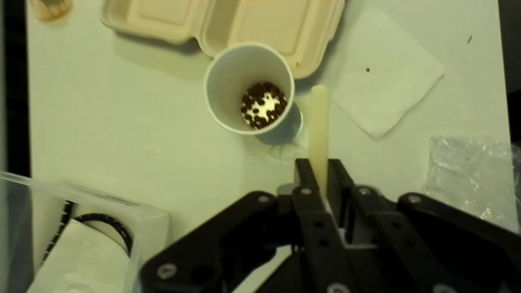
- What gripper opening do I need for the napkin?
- 4.6 inches
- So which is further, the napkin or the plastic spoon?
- The napkin
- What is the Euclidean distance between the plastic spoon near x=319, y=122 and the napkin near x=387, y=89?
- 9.8 inches
